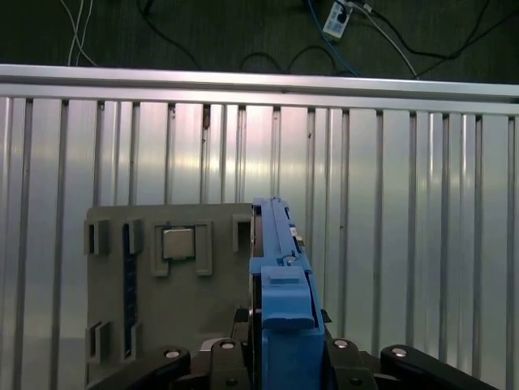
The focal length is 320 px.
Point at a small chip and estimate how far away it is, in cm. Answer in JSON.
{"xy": [177, 242], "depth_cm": 34.4}
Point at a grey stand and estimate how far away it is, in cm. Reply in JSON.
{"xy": [163, 309], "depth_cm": 35.0}
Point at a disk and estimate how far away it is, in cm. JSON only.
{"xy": [280, 277], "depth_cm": 12.3}
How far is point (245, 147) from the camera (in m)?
0.367
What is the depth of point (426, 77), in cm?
125.0
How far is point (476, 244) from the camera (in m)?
0.376
